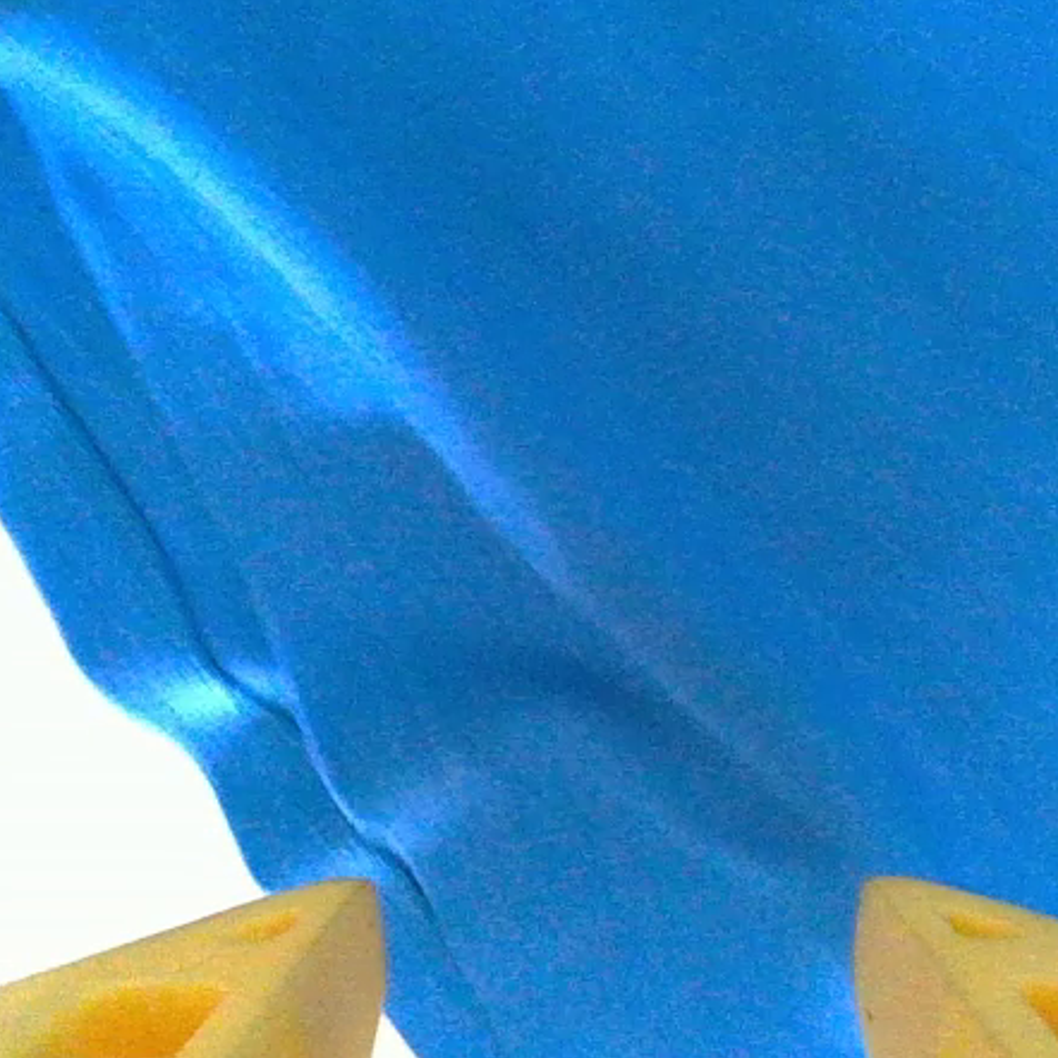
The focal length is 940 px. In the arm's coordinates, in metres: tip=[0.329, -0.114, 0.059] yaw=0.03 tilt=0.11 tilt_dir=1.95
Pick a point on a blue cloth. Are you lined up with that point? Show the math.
Blue cloth: at (659, 467)
Spot straight below the gripper: (628, 716)
Gap right in the picture ≈ 0.004 m
Gap up in the picture ≈ 0.036 m
Picture right, in the arm's axes = (cos(yaw), sin(yaw)) = (cos(0.03), sin(0.03)) = (1.000, 0.030)
Picture up, in the arm's axes = (-sin(yaw), cos(yaw)) = (-0.030, 1.000)
Move = gap right × picture right + gap up × picture up = 0.004 × (1.000, 0.030) + 0.036 × (-0.030, 1.000) = (0.003, 0.036) m
New position = tip + move = (0.329, -0.114) + (0.003, 0.036) = (0.332, -0.078) m
Distance to move = √(0.003² + 0.036²) = 0.036 m
Lined up (within 0.02 m)? 0.036 ≥ 0.02, so no
